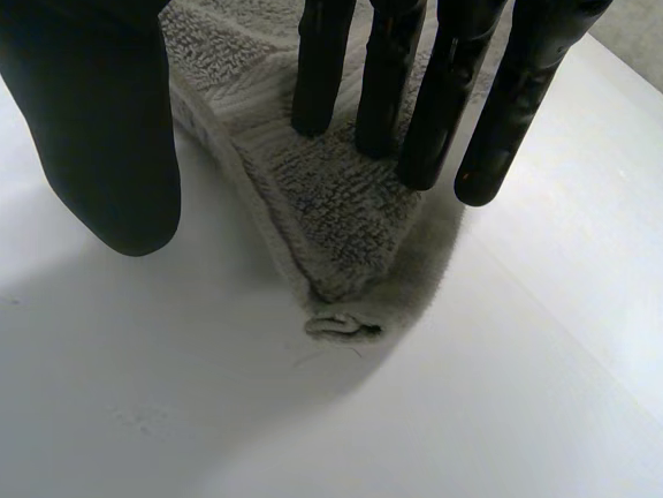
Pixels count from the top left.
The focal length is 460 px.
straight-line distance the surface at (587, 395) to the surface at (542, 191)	169 mm
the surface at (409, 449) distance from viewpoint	262 mm
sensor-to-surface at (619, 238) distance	400 mm
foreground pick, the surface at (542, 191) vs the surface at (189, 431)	the surface at (189, 431)
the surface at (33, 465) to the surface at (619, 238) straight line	449 mm
